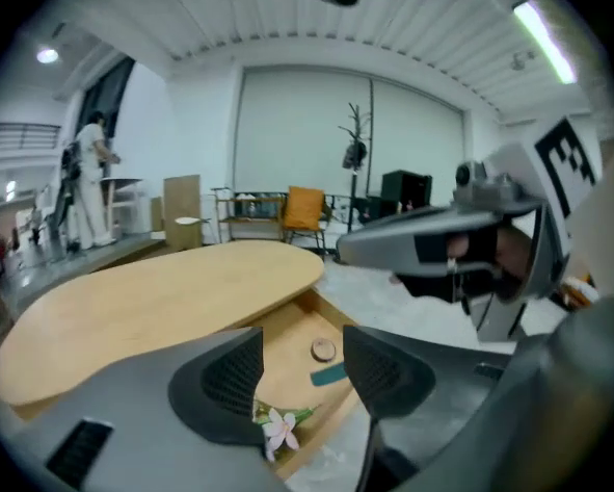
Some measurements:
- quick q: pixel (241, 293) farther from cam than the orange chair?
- No.
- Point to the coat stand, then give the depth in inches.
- (354, 153), 57.0 in
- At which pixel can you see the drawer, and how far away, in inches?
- (286, 377), 10.6 in
